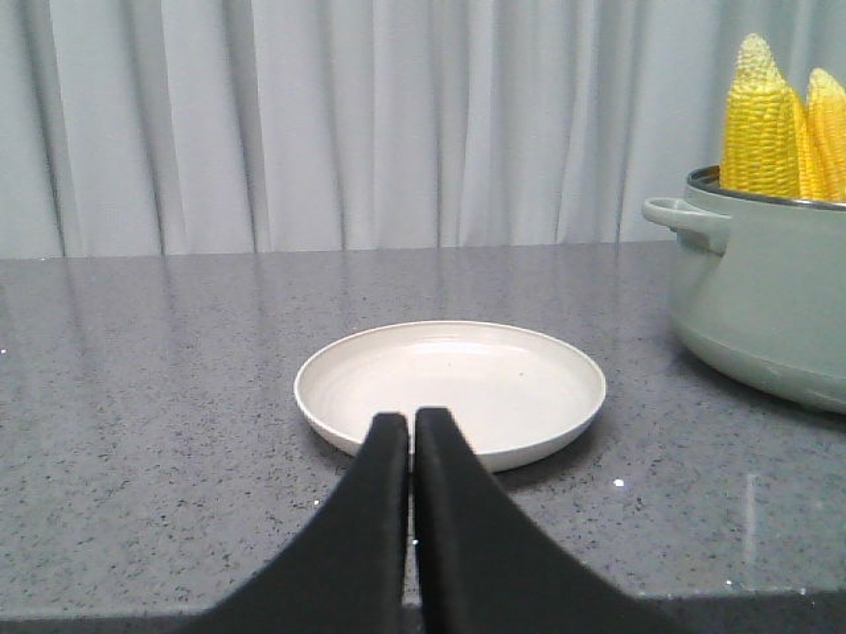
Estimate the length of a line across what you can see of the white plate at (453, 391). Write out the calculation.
Real size ≈ 18.9 cm
Edges: (298, 373), (596, 409)
Size in pixels = sqrt((596 - 298)^2 + (409 - 373)^2) = 300 px
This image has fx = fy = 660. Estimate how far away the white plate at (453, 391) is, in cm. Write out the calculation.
Depth = focal length * real size / size in pixels = 660 * 18.9 / 300 = 41.6 cm
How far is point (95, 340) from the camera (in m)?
0.58
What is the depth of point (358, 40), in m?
0.82
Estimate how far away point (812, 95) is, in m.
0.53
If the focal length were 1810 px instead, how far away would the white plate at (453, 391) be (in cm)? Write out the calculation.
Depth = focal length * real size / size in pixels = 1810 * 18.9 / 300 = 114.0 cm
